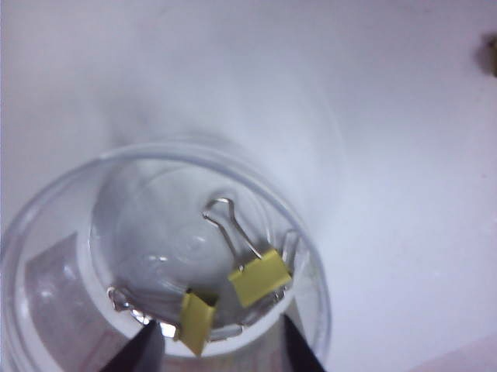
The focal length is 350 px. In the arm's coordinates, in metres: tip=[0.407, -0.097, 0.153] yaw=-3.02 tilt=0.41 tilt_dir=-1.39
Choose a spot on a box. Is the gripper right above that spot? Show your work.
Box: at (71, 232)
Going straight down, the gripper lands at: (238, 253)
Gap right in the image ≈ -0.074 m
Gap up in the image ≈ 0.010 m
Image right, in the arm's axes = (cos(yaw), sin(yaw)) = (cos(-3.02), sin(-3.02)) = (-0.993, -0.121)
Image up, in the arm's axes = (-sin(yaw), cos(yaw)) = (0.121, -0.993)
Move = gap right · image right + gap up · image up = -0.074 · (-0.993, -0.121) + 0.010 · (0.121, -0.993) = (0.075, -0.001) m
Goal = tip + move = (0.407, -0.097) + (0.075, -0.001) = (0.482, -0.098) m
Distance to move = √(0.075² + (-0.001)²) = 0.075 m
Lined up (within 0.02 m)? 0.075 ≥ 0.02, so no
